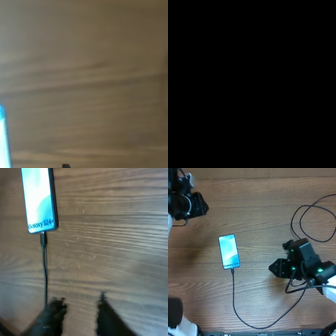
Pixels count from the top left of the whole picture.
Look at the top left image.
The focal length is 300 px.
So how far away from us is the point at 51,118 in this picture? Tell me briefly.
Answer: The estimated depth of the point at 51,118 from the camera is 39.5 cm.
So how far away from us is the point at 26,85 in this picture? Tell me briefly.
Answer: The estimated depth of the point at 26,85 from the camera is 37.6 cm.
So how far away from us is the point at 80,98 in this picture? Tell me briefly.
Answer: The estimated depth of the point at 80,98 from the camera is 42.1 cm.
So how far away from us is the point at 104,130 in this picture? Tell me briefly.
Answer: The estimated depth of the point at 104,130 from the camera is 44.3 cm.
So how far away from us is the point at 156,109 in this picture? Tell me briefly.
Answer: The estimated depth of the point at 156,109 from the camera is 49.9 cm.
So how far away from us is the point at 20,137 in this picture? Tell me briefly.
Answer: The estimated depth of the point at 20,137 from the camera is 36.9 cm.
